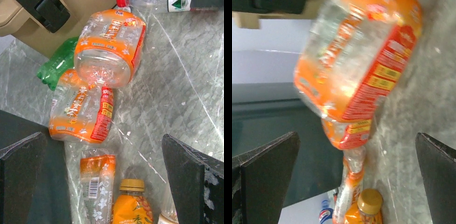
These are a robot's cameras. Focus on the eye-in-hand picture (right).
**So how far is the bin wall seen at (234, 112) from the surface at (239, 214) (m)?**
about 0.308 meters

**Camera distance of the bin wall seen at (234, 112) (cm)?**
about 35.7 centimeters

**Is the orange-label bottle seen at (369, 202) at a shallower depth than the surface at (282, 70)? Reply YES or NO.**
YES

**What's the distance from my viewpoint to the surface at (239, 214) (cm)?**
about 8.6 centimeters

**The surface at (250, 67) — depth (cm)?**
about 82.1 centimeters

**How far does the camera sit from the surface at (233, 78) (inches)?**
about 31.2 inches

